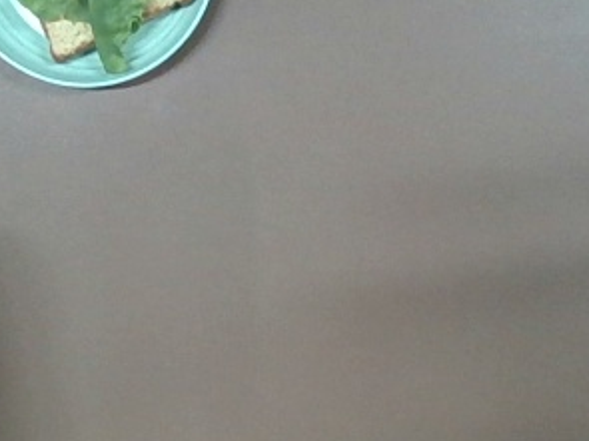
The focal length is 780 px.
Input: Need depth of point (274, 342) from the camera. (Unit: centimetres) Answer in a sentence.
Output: From the lens, point (274, 342) is about 64.2 cm away.
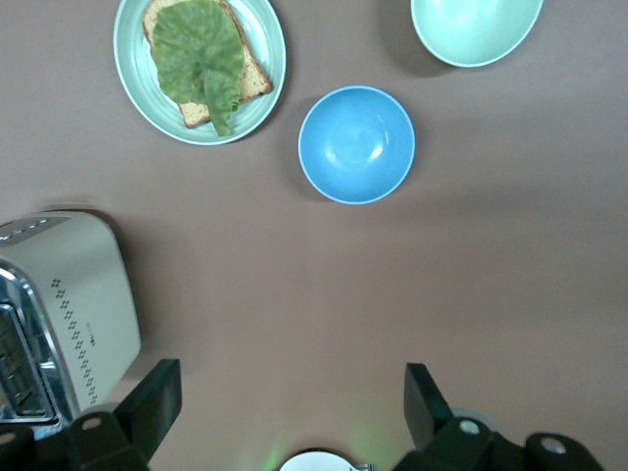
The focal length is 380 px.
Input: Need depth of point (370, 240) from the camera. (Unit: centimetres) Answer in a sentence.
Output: From the lens, point (370, 240) is about 53.9 cm away.
